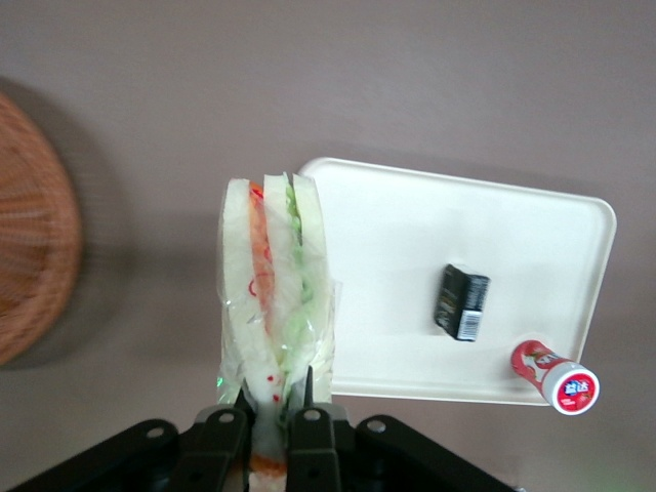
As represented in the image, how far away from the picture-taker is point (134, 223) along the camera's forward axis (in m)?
0.411

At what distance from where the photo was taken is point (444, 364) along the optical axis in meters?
0.488

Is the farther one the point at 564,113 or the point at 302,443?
the point at 564,113

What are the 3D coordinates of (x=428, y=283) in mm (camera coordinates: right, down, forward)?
(115, 38, 464)

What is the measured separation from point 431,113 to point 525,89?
0.110m

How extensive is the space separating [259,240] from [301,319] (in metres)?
0.037

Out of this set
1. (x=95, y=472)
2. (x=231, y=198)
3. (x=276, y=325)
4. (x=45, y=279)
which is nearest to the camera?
(x=95, y=472)

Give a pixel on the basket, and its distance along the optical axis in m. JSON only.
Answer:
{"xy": [31, 267], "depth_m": 0.390}

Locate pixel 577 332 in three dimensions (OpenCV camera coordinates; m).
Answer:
(0.315, 0.104, 0.504)

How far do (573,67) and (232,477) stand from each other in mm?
517

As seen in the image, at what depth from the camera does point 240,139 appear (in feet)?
1.339

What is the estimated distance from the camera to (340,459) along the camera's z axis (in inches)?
4.16

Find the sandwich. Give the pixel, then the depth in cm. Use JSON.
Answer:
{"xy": [275, 297], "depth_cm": 14.7}

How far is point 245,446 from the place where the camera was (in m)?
0.106

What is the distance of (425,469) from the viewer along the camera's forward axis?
9.2 cm

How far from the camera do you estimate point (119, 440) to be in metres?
0.103

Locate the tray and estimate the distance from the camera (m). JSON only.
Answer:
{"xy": [410, 247], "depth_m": 0.452}

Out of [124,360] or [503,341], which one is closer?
[124,360]

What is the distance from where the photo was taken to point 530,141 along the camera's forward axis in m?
0.446

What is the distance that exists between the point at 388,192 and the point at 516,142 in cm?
15.5
